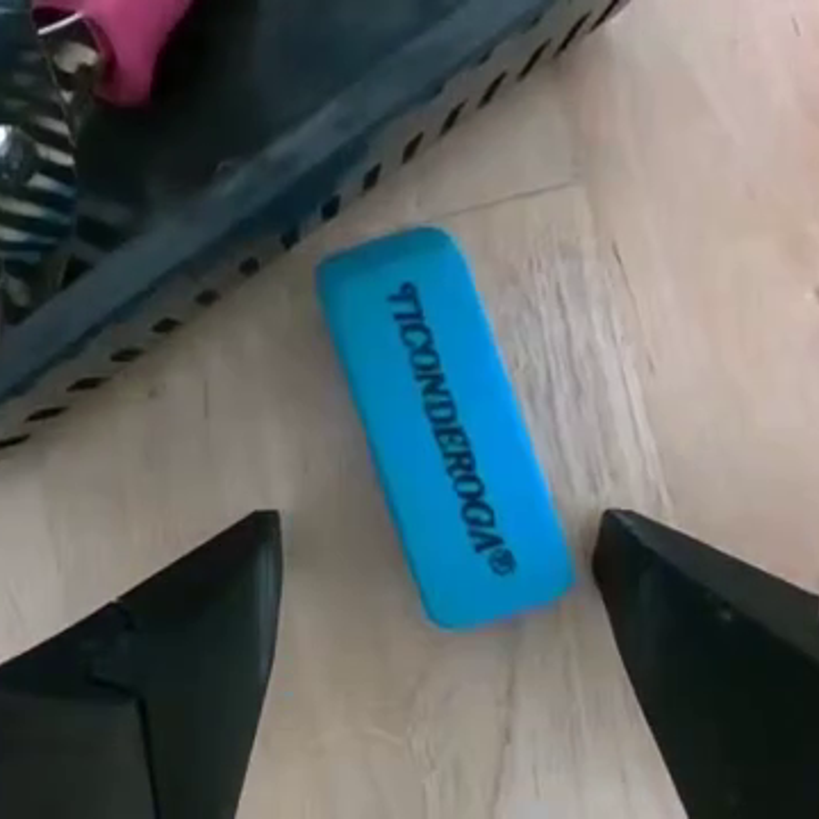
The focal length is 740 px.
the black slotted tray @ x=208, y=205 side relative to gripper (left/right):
left
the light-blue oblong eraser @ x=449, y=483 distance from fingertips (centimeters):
1.4
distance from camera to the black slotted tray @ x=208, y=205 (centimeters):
6.3
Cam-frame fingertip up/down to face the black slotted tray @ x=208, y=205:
up
